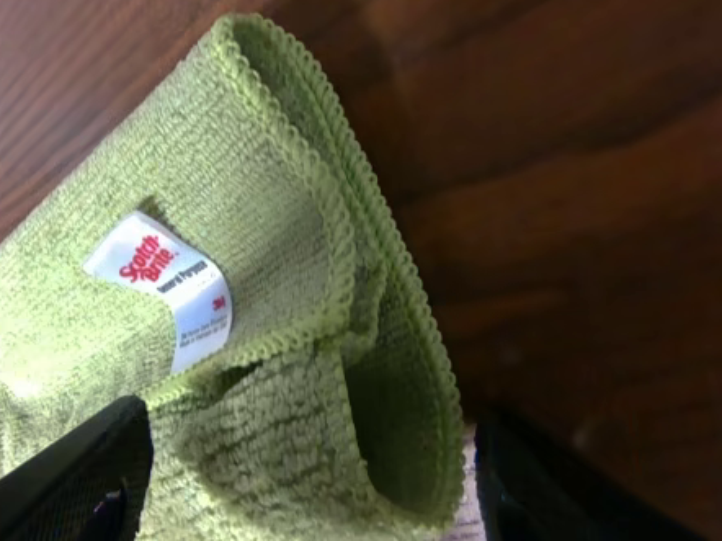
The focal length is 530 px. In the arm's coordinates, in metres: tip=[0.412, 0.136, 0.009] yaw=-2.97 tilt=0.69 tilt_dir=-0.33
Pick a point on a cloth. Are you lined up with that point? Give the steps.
Cloth: pixel (306, 425)
Spot straight below the gripper: (309, 439)
Error right in the image ≈ 0.006 m
Error up in the image ≈ 0.008 m
Image right, in the arm's axes = (cos(yaw), sin(yaw)) = (cos(-2.97), sin(-2.97)) = (-0.985, -0.171)
Image up, in the arm's axes = (-sin(yaw), cos(yaw)) = (0.171, -0.985)
Move = error right × image right + error up × image up = 0.006 × (-0.985, -0.171) + 0.008 × (0.171, -0.985) = (-0.005, -0.009) m
Target = tip + move = (0.412, 0.136) + (-0.005, -0.009) = (0.407, 0.127) m
Distance to move = √((-0.005)² + (-0.009)²) = 0.010 m
Lined up (within 0.02 m)? 0.010 < 0.02, so yes
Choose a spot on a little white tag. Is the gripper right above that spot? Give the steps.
Little white tag: pixel (142, 257)
Spot straight below the gripper: (309, 439)
Error right in the image ≈ -0.044 m
Error up in the image ≈ 0.029 m
Image right, in the arm's axes = (cos(yaw), sin(yaw)) = (cos(-2.97), sin(-2.97)) = (-0.985, -0.171)
Image up, in the arm's axes = (-sin(yaw), cos(yaw)) = (0.171, -0.985)
Move = error right × image right + error up × image up = -0.044 × (-0.985, -0.171) + 0.029 × (0.171, -0.985) = (0.048, -0.021) m
Target = tip + move = (0.412, 0.136) + (0.048, -0.021) = (0.460, 0.115) m
Distance to move = √(0.048² + (-0.021)²) = 0.052 m
Lined up (within 0.02 m)? 0.052 ≥ 0.02, so no
